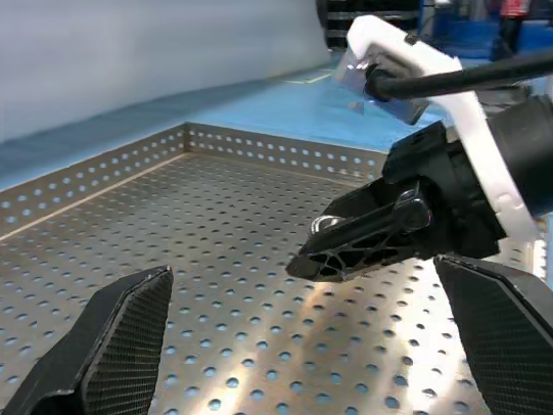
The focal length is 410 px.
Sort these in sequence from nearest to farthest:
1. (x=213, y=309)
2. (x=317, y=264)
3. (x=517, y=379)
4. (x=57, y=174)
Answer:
(x=517, y=379) → (x=317, y=264) → (x=213, y=309) → (x=57, y=174)

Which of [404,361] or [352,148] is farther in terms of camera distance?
[352,148]

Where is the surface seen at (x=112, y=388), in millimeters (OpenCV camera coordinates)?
(-28, 31, 67)

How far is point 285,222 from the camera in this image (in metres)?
0.354

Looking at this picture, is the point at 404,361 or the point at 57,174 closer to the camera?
the point at 404,361

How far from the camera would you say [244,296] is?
264 mm

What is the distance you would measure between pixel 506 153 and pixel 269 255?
0.612ft

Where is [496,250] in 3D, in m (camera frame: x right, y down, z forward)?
(0.089, 0.018, 0.163)

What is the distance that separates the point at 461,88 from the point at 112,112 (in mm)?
703

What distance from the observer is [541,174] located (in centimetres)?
15.0

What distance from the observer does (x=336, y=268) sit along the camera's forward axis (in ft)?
0.639

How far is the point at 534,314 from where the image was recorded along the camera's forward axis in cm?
6.9

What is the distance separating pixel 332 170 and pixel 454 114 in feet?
0.902

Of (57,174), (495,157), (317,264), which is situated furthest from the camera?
(57,174)

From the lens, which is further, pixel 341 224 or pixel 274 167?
pixel 274 167

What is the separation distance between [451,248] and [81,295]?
0.762 ft

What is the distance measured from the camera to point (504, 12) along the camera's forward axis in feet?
3.510

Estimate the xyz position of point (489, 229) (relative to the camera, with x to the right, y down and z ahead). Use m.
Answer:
(0.082, 0.009, 0.155)

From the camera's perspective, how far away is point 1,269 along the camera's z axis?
29.6cm

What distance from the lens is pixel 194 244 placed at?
0.323m

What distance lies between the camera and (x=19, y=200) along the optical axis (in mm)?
346

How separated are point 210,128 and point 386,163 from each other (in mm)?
355

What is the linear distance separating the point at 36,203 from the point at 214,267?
192 millimetres
